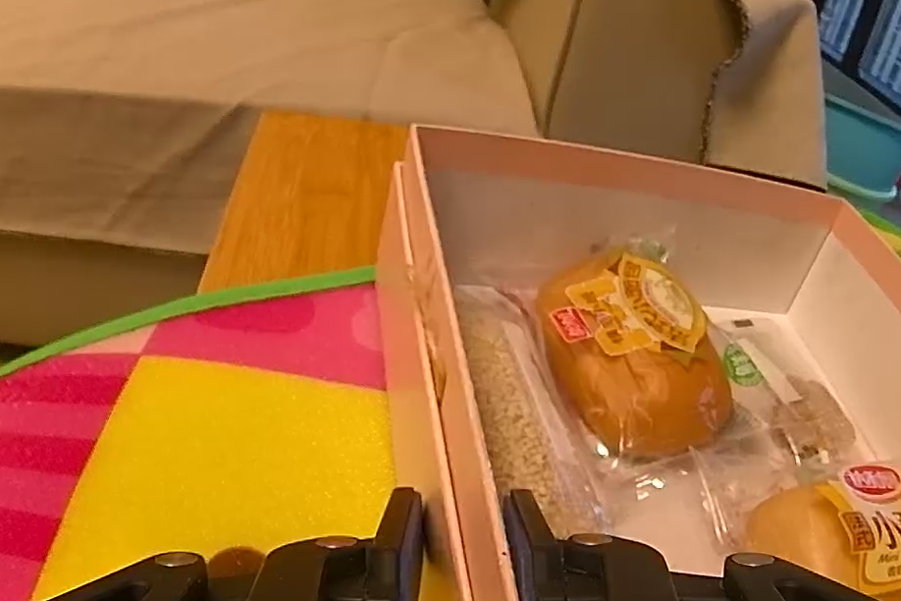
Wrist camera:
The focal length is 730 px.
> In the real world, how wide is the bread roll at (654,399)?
In reality, the bread roll at (654,399) is 5.3 centimetres wide.
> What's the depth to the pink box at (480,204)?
From the viewpoint of this photo, the pink box at (480,204) is 26.5 centimetres away.
